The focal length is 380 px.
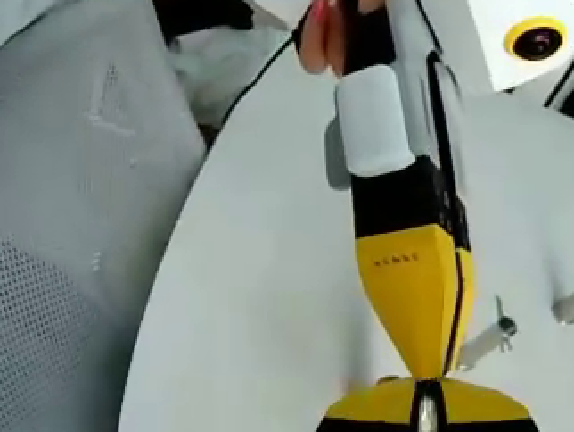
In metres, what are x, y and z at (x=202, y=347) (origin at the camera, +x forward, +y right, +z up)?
(0.232, -0.059, -0.082)

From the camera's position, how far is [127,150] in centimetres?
27.0

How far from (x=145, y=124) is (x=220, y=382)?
0.195 metres

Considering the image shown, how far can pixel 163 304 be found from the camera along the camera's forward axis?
24.9cm

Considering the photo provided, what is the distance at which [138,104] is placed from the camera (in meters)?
0.270

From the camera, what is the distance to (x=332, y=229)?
0.300 meters

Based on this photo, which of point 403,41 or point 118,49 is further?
point 118,49

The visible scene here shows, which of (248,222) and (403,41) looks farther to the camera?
(248,222)

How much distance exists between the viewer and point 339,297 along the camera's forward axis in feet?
0.858

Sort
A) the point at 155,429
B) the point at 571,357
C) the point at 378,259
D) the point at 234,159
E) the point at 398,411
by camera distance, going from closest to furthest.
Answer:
the point at 398,411 < the point at 378,259 < the point at 155,429 < the point at 571,357 < the point at 234,159

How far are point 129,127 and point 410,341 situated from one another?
0.251m

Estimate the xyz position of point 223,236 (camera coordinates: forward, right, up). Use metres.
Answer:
(0.287, -0.049, -0.015)

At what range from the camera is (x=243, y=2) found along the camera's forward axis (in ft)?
2.696

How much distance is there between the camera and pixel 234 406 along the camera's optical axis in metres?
0.209

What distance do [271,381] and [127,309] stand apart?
13.4 centimetres

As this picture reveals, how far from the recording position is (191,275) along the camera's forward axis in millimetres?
264

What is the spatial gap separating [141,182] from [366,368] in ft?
0.706

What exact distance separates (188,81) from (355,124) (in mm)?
665

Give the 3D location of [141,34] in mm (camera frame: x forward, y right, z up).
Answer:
(254, -122, 133)

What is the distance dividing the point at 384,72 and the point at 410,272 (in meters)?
0.060

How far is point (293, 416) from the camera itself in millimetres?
207

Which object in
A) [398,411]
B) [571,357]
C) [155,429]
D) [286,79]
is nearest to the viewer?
[398,411]

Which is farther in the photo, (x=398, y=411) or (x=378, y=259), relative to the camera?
(x=378, y=259)
